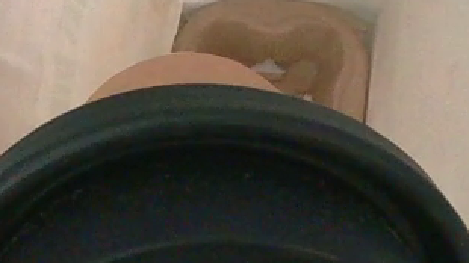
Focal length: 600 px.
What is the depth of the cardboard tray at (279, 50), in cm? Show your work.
Actual span ≈ 9.9 cm
Opposite edges: (197, 7), (367, 71)
Span in pixels = √((367 − 197)² + (71 − 7)²) = 182 px
Distance = focal length × actual span / span in pixels = 600 × 9.9 / 182 = 32.6 cm
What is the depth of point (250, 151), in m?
0.074
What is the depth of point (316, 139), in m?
0.072
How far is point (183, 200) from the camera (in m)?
0.069
